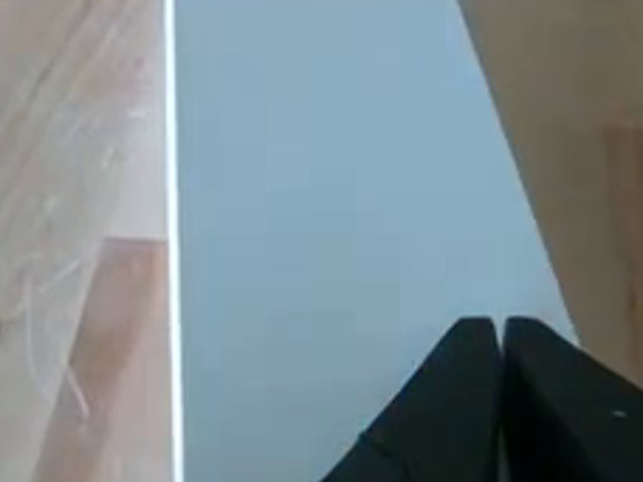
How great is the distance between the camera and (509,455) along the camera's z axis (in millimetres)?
91

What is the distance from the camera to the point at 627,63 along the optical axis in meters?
0.177

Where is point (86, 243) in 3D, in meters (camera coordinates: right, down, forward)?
(-0.037, 0.000, 0.149)

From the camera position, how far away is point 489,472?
0.070 meters

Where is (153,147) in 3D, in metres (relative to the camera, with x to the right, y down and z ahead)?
(-0.028, -0.016, 0.161)

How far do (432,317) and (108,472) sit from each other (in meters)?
0.049

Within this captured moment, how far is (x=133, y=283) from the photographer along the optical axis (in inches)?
5.70

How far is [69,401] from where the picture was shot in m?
0.133

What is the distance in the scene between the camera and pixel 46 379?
13.5 centimetres

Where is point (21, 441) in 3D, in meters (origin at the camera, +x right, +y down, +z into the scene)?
(-0.041, 0.027, 0.130)

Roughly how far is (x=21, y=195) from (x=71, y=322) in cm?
2.7

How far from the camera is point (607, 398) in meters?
0.080

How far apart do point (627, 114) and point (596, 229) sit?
0.029m

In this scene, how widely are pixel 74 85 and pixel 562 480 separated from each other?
0.123 m

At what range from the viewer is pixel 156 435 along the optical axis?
0.130 metres

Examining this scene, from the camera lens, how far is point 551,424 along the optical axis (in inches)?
3.11
